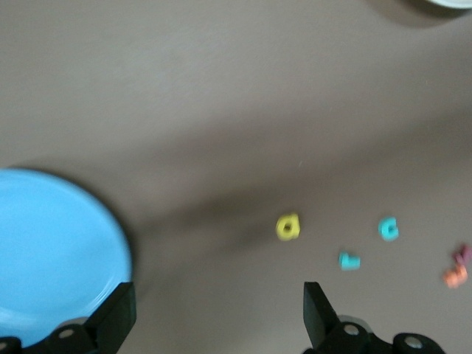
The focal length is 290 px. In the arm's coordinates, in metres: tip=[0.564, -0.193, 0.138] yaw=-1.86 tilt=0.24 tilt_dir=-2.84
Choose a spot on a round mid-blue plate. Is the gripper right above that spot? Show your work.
Round mid-blue plate: at (66, 254)
Spot straight below the gripper: (209, 199)
Gap right in the picture ≈ -0.150 m
Gap up in the picture ≈ -0.049 m
Picture right, in the arm's axes = (cos(yaw), sin(yaw)) = (cos(-1.86), sin(-1.86)) = (-0.285, -0.958)
Picture up, in the arm's axes = (-sin(yaw), cos(yaw)) = (0.958, -0.285)
Move = gap right × picture right + gap up × picture up = -0.150 × (-0.285, -0.958) + (-0.049) × (0.958, -0.285) = (-0.004, 0.158) m
Target = tip + move = (0.564, -0.193) + (-0.004, 0.158) = (0.560, -0.035) m
Distance to move = √((-0.004)² + 0.158²) = 0.158 m
Lined up (within 0.02 m)? 0.158 ≥ 0.02, so no
